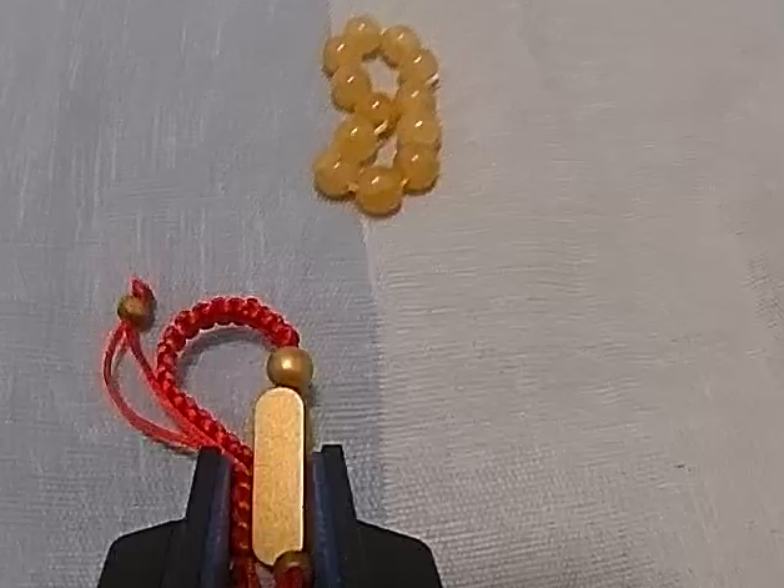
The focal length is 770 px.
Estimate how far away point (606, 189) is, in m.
0.164
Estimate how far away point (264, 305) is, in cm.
14.4
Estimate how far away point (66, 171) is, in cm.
17.1
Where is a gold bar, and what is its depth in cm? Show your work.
Position in the image: (281, 415)
Endpoints: (277, 561), (281, 387)
Size in pixels = sqrt((281 - 277)^2 + (561 - 387)^2) = 174 px
Real size ≈ 2.9 cm
Depth = focal length * real size / size in pixels = 770 * 2.9 / 174 = 12.8 cm
